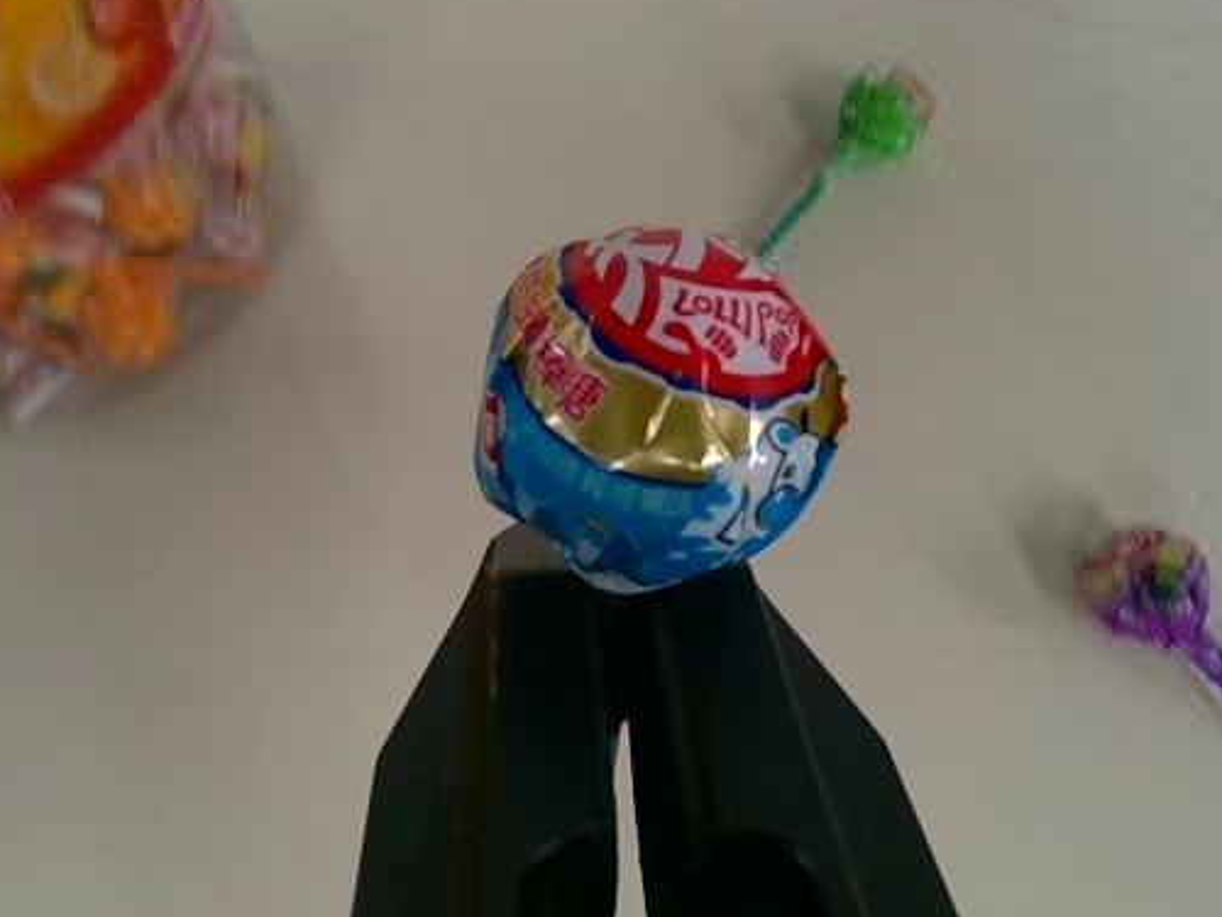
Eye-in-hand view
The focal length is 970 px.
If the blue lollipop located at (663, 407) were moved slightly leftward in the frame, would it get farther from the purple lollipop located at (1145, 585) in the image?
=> yes
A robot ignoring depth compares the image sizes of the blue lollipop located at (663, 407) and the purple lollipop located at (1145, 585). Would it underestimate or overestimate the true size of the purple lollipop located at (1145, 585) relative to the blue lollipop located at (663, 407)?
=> underestimate
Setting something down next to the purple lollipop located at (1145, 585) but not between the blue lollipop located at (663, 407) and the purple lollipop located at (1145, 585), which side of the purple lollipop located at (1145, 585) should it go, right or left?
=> right
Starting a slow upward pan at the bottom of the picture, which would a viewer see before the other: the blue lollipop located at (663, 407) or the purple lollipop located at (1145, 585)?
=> the purple lollipop
